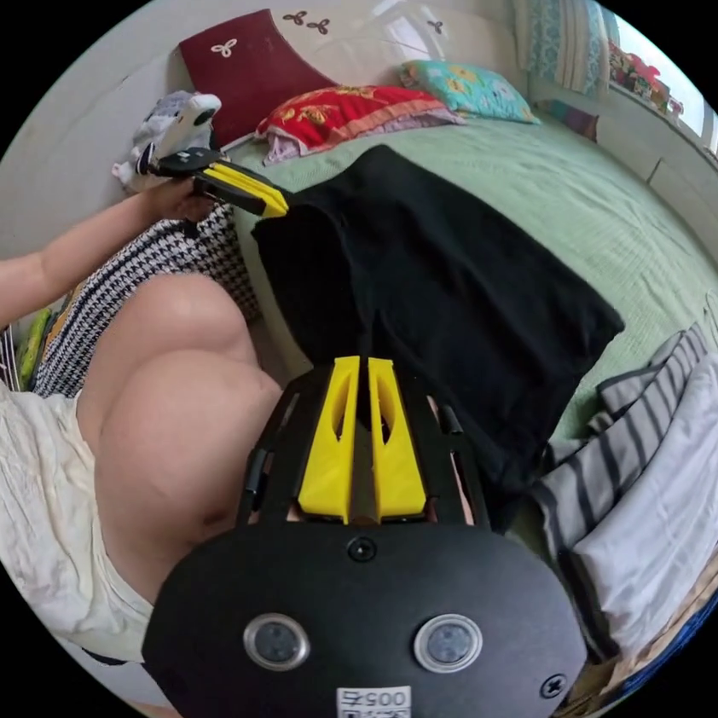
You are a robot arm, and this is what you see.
The distance from the camera to pixel (321, 385) comes out to 0.098 meters.
Pixel (537, 219) and pixel (479, 279) differ in depth, and the closer of them is pixel (479, 279).
The distance from the camera to pixel (531, 287) is 0.201 meters.
The distance from the camera to pixel (549, 185) comes out to 0.277 meters.
The distance from the camera to pixel (533, 440) is 0.153 meters.
The actual distance between pixel (321, 385) and pixel (537, 219) is close to 0.368 meters.
